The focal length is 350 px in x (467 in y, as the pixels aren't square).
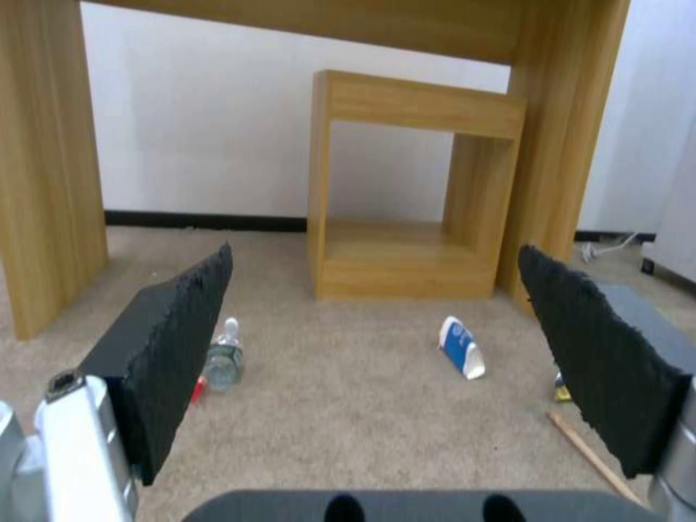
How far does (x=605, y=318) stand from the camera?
0.090 metres

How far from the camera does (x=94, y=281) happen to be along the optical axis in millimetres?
971

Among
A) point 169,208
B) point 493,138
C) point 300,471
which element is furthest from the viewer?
point 169,208

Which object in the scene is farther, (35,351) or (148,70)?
(148,70)

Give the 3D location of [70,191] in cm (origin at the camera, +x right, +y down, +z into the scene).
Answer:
(-71.0, -13.2, 88.2)

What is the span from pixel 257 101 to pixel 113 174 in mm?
563

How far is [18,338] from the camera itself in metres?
0.748

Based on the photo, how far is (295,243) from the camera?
1.322 m

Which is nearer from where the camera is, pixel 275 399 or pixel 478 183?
pixel 275 399

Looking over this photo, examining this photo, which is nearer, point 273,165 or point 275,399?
point 275,399

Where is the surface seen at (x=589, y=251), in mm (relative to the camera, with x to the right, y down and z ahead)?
(1086, -28, 1555)

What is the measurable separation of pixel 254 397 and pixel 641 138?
197.6 cm

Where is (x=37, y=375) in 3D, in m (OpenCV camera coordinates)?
(-0.604, 0.168, 0.671)

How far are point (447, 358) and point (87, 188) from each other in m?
1.034

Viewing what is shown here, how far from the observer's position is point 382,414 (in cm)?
67.9

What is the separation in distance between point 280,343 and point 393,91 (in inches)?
22.32

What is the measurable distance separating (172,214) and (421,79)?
3.445 feet

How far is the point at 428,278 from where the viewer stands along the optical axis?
1069mm

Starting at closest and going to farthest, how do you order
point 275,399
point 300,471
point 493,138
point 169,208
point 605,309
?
1. point 605,309
2. point 300,471
3. point 275,399
4. point 493,138
5. point 169,208

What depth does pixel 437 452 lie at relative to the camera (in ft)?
2.034

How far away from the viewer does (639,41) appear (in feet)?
5.034

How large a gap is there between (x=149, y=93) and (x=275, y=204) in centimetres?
52.7

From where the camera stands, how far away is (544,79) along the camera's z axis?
3.355ft
